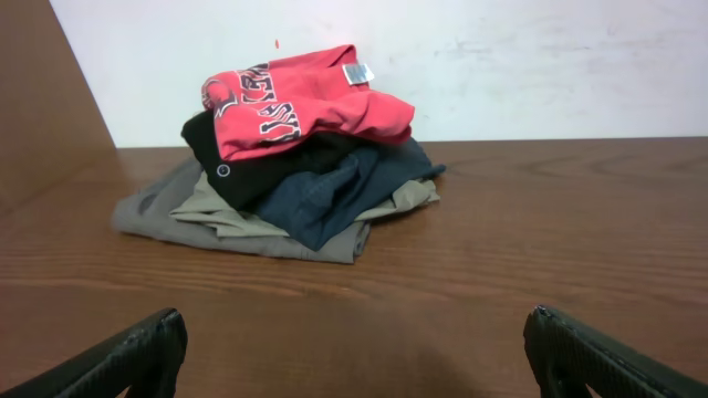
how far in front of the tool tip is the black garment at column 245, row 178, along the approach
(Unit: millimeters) About 257 millimeters
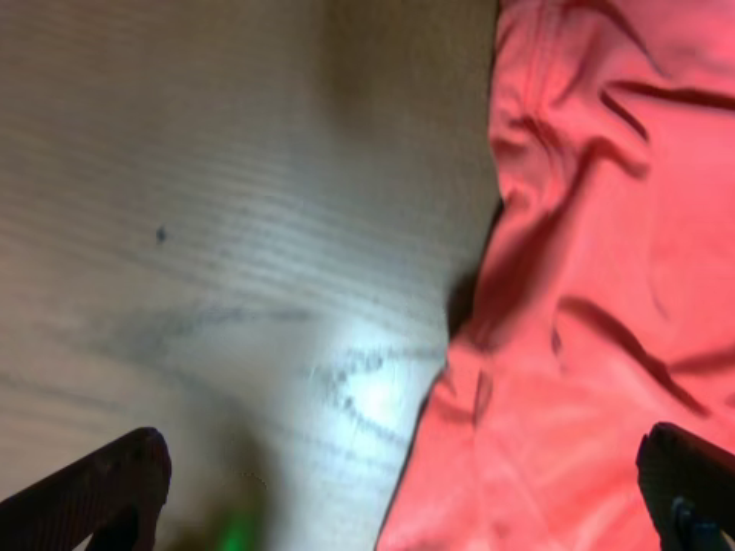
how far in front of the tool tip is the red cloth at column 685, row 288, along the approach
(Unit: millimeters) About 129 millimeters
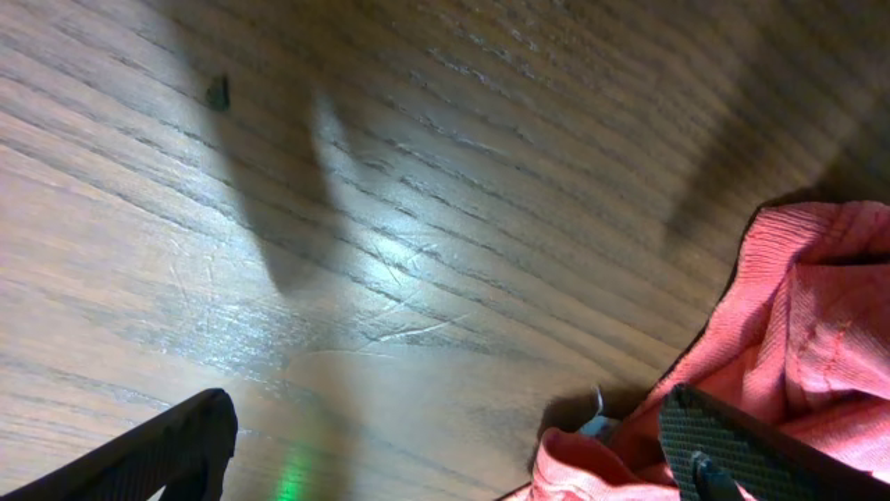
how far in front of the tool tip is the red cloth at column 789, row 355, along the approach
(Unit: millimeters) About 16 millimeters
